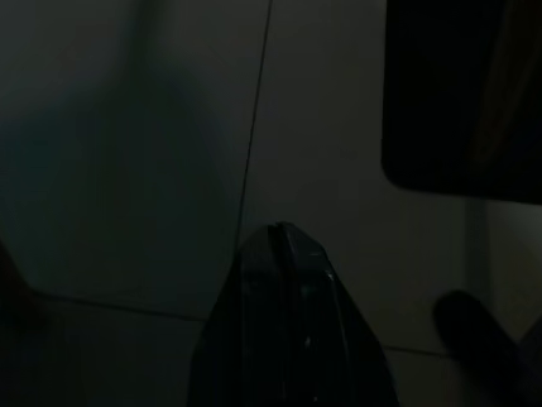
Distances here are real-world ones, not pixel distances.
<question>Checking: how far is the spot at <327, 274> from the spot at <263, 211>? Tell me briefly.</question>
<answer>I'd say 65.1 cm.</answer>
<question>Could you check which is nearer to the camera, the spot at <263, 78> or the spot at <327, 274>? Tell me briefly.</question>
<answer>It's the spot at <327, 274>.</answer>
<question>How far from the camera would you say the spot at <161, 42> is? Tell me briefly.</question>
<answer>It's roughly 82.3 cm from the lens.</answer>
